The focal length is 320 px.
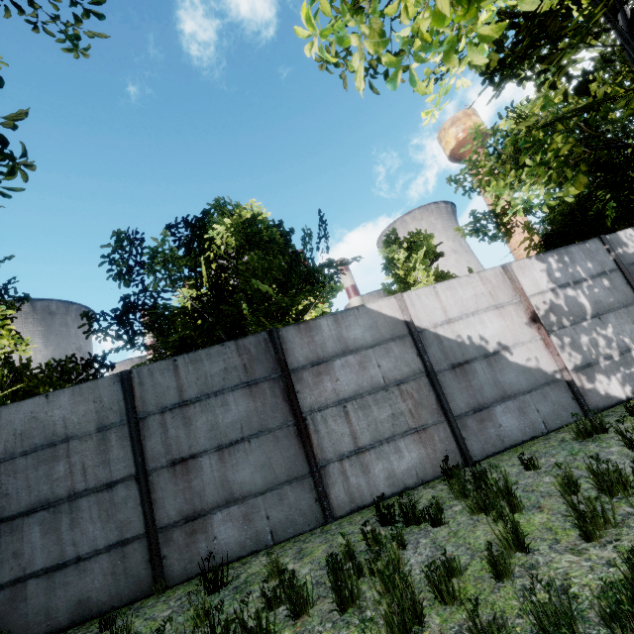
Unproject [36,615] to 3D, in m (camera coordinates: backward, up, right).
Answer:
(-4.92, -4.63, -4.36)

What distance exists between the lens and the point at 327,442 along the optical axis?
6.09 metres

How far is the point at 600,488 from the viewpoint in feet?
11.8

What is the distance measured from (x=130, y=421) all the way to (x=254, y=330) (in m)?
5.12

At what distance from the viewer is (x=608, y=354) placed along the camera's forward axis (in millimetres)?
7184

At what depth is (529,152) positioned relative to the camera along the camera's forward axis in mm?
5215

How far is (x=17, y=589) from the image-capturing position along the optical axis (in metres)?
4.98

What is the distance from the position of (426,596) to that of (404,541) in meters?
0.98

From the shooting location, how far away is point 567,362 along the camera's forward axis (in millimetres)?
7031

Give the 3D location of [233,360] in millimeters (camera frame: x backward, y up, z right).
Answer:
(-6281, -854, -1659)

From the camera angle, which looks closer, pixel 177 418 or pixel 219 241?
pixel 177 418

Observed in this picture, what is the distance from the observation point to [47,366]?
10781 millimetres

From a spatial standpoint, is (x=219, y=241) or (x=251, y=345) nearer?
(x=251, y=345)

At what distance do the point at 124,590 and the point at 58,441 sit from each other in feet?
8.85

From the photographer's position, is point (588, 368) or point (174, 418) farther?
point (588, 368)

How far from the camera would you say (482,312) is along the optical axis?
286 inches

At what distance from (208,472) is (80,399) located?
8.88 ft

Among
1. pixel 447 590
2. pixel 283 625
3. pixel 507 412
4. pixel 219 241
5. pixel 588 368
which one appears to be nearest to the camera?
pixel 447 590

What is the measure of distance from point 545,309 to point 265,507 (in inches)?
291

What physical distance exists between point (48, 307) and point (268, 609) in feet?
295

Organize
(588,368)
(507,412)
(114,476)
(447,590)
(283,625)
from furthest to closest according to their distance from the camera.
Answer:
(588,368), (507,412), (114,476), (283,625), (447,590)

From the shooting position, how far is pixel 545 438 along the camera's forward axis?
20.6 feet

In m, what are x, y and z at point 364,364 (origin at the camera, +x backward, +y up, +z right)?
(-6.63, -0.98, 0.98)
